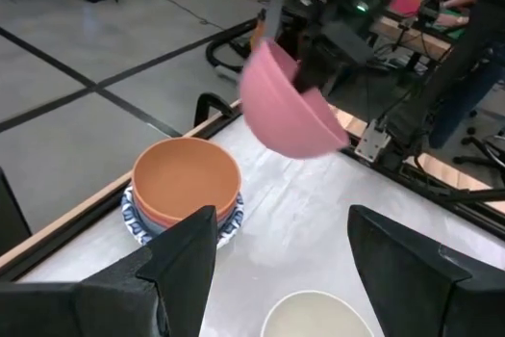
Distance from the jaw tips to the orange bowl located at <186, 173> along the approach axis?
Roughly 15 in.
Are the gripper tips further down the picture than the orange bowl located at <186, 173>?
Yes.
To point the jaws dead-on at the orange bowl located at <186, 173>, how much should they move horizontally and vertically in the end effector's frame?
Left 5 in; down 5 in.
